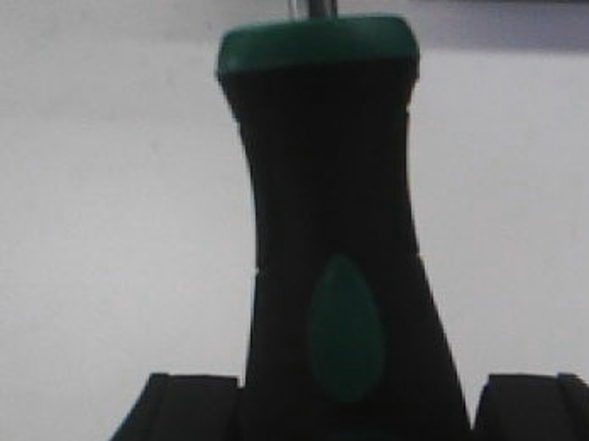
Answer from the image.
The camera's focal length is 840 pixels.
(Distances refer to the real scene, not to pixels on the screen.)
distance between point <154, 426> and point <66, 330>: 51 centimeters.
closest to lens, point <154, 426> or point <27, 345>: Point <154, 426>.
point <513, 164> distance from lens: 59 centimeters.
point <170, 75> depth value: 71 centimeters.
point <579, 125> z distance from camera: 60 centimeters.
